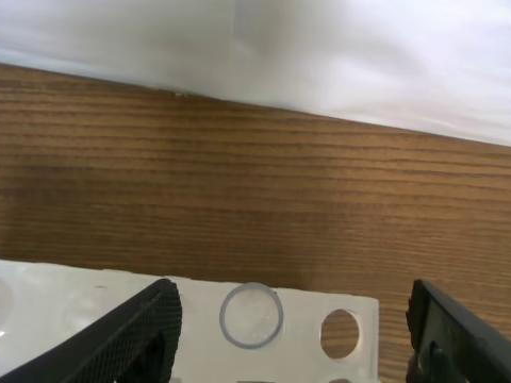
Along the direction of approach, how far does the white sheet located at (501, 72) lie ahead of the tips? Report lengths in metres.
0.159 m.
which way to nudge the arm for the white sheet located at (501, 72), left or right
Right.
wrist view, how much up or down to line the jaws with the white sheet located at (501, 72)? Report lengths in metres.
Up: 0.038 m.
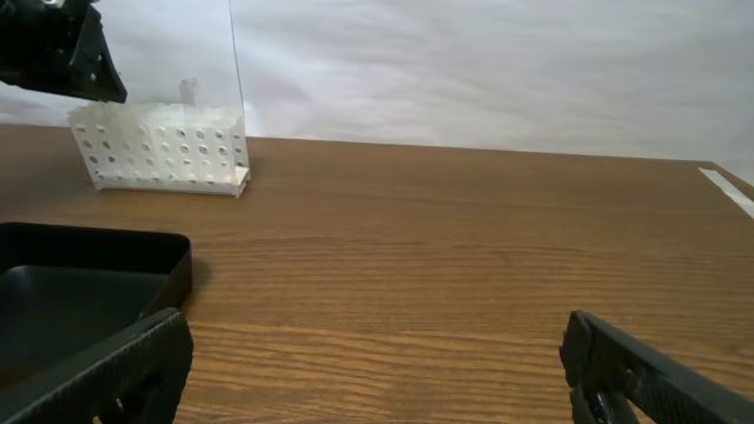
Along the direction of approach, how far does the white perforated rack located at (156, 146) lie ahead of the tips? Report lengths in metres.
0.353 m.
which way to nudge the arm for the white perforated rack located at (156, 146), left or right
Left.
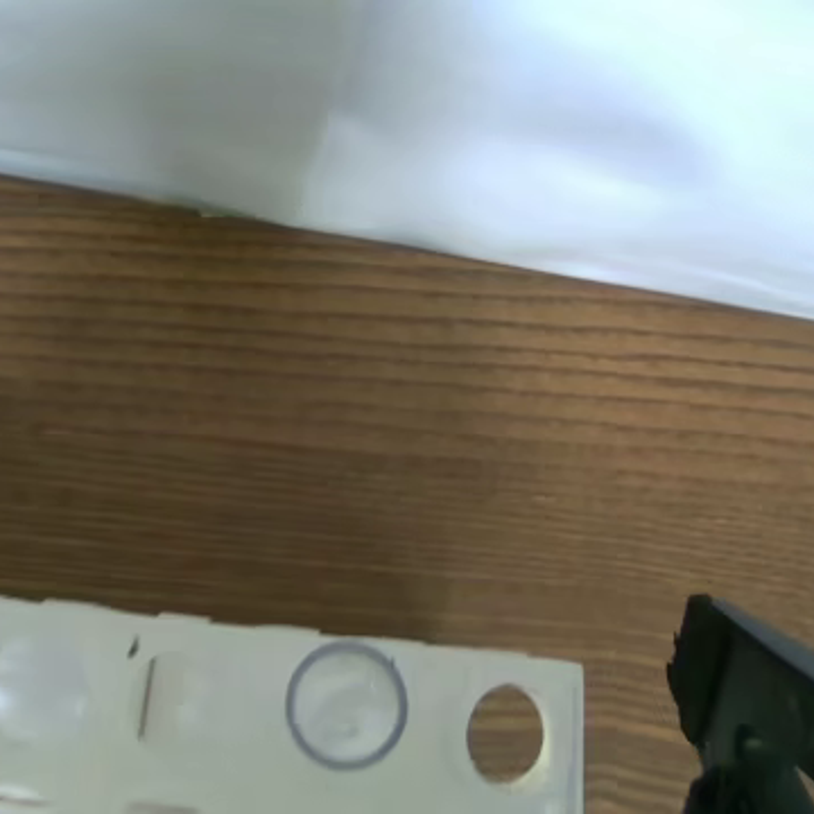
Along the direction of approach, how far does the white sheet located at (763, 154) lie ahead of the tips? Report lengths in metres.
0.157 m.
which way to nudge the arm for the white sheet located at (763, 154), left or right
Right.
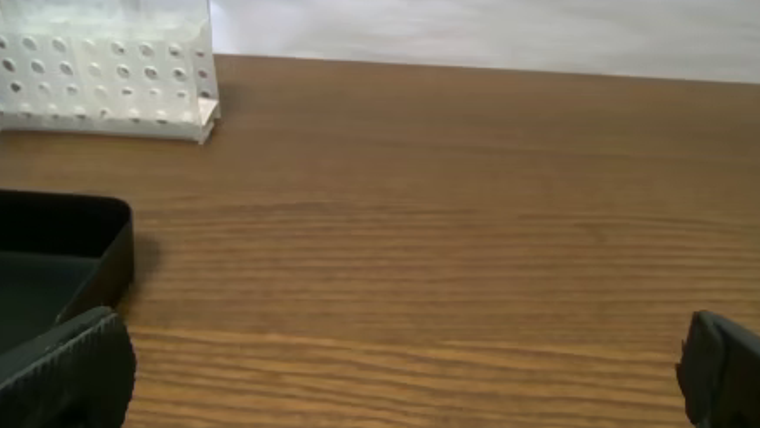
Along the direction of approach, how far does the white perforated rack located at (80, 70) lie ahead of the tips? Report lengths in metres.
0.353 m.
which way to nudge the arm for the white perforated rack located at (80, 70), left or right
Left.
